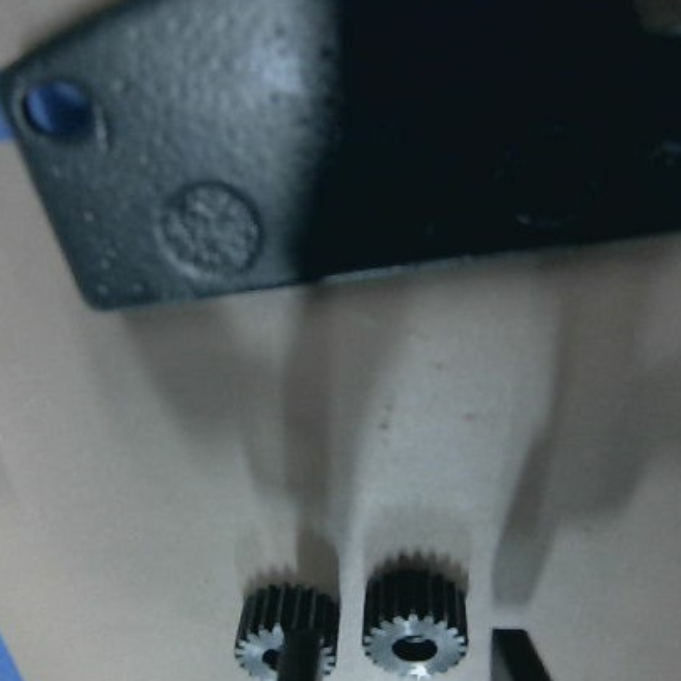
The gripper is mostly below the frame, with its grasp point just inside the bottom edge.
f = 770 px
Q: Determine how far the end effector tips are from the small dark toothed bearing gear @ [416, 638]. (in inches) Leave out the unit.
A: 0.3
